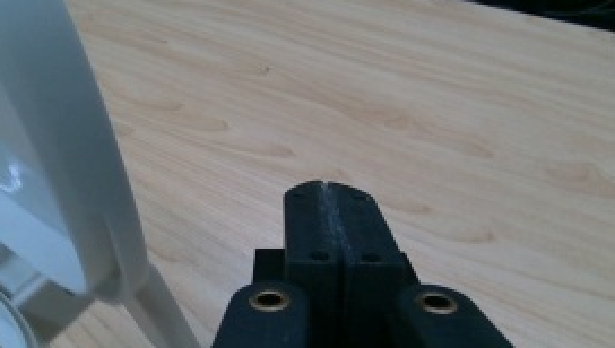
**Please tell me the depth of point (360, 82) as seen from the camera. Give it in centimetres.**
About 34.8 cm.

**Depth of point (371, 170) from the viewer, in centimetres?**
About 28.2 cm.

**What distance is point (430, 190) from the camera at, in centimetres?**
About 26.8 cm.

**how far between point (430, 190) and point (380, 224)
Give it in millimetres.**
About 185 mm.

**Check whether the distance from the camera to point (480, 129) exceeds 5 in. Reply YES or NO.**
YES.

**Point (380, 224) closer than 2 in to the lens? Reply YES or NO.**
NO.

